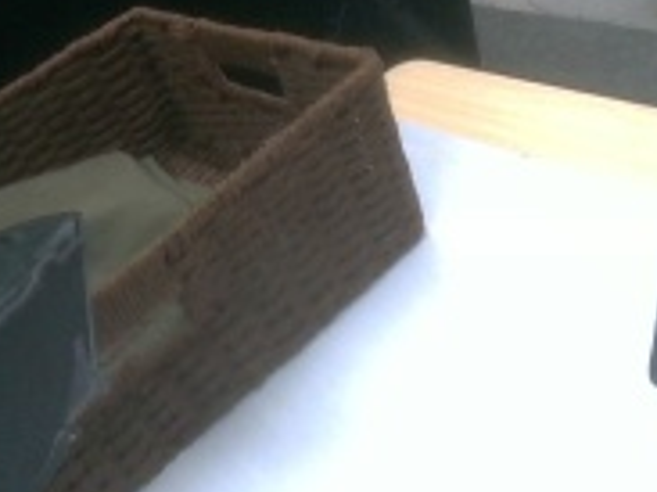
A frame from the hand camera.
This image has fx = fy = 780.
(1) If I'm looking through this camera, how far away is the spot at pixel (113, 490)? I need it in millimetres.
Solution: 382
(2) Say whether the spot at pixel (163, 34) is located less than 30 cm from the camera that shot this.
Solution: no
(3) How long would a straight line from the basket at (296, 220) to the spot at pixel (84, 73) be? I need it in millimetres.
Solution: 254
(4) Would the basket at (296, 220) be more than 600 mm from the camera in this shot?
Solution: no
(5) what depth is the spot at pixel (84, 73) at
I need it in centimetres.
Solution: 55.7
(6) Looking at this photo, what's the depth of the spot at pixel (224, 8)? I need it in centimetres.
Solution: 147.7
